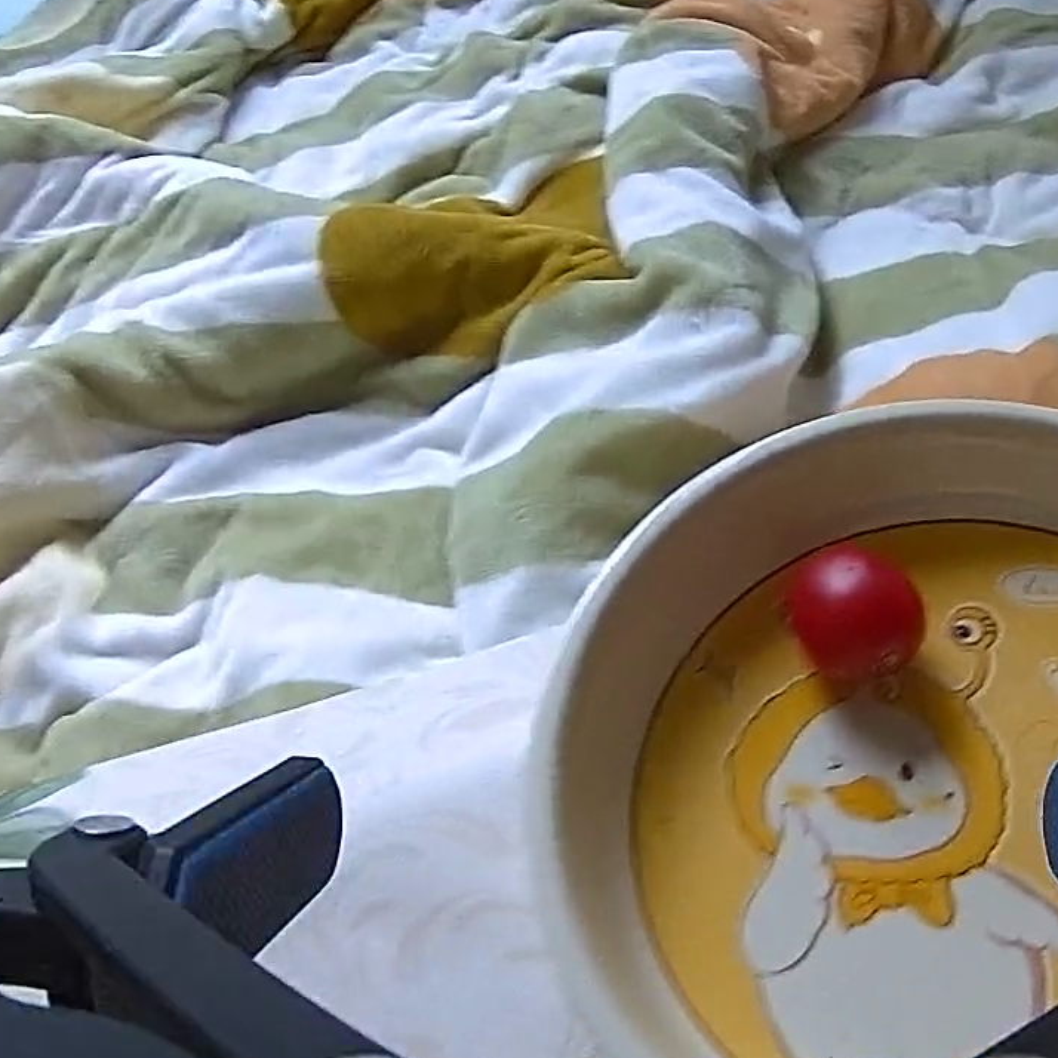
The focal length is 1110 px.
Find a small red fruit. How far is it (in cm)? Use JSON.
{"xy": [855, 615], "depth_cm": 24.3}
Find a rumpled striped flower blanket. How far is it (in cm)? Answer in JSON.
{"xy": [174, 311], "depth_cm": 57.1}
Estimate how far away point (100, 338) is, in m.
0.560
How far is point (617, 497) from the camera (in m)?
0.461
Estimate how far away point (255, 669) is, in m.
0.453
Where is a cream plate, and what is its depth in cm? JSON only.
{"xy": [633, 578], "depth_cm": 24.4}
